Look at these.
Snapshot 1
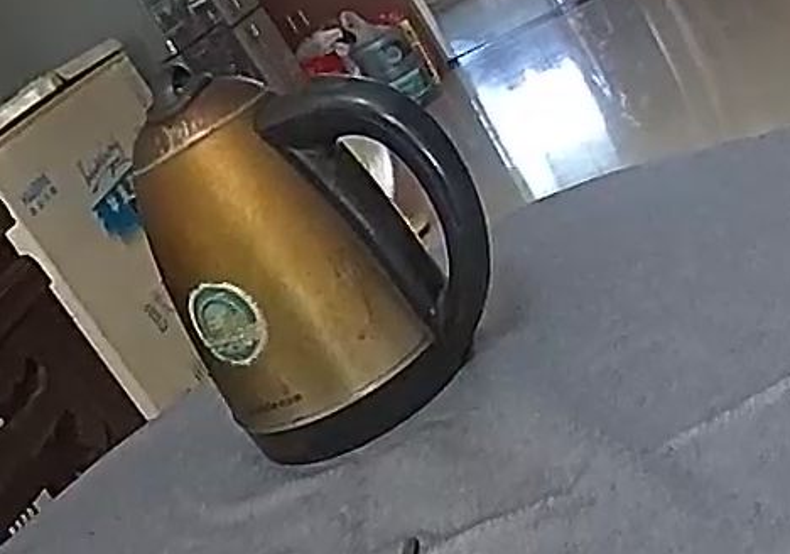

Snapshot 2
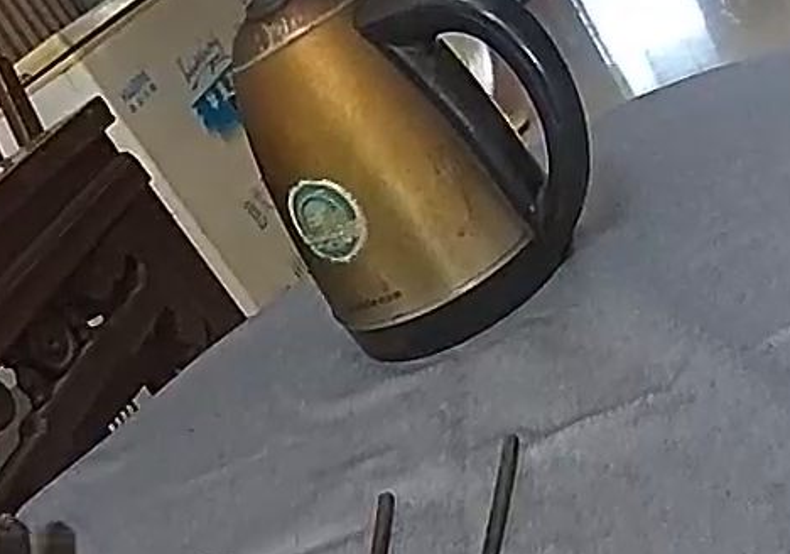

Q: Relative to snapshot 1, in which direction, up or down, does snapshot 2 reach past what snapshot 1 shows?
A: Down
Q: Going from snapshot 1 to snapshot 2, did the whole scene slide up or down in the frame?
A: Up
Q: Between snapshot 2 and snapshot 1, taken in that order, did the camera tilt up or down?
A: Up
